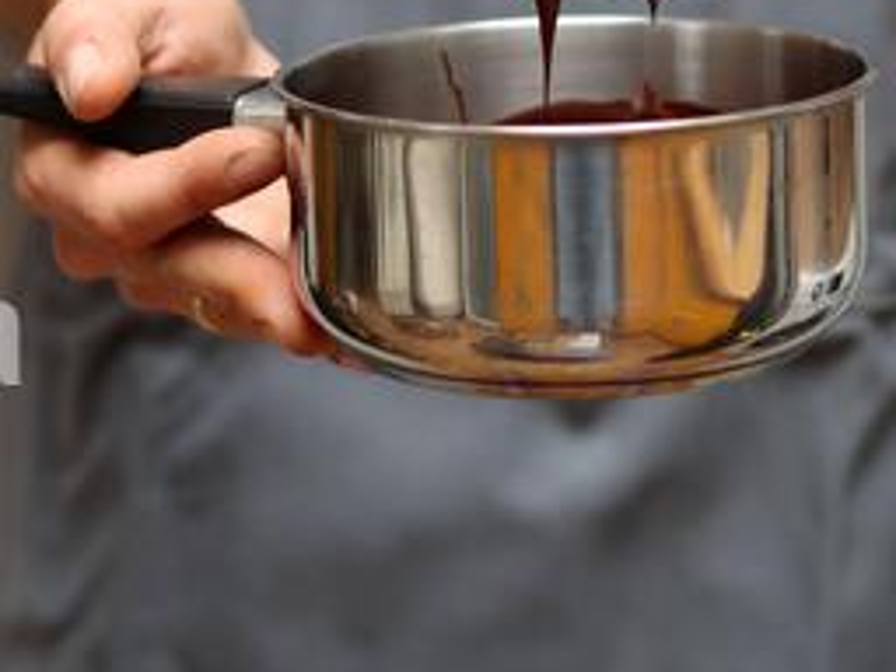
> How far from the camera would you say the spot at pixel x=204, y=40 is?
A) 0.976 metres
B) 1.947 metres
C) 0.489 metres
A)
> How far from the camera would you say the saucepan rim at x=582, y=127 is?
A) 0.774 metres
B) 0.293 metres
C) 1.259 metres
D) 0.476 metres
A)
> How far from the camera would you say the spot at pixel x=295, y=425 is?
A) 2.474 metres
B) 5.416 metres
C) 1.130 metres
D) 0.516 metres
C)
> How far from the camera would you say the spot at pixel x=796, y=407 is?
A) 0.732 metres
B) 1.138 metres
B)
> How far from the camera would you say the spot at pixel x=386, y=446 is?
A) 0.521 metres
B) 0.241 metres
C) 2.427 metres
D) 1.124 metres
D)
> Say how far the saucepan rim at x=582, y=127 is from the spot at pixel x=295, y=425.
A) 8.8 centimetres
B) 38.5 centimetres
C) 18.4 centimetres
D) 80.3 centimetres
B)
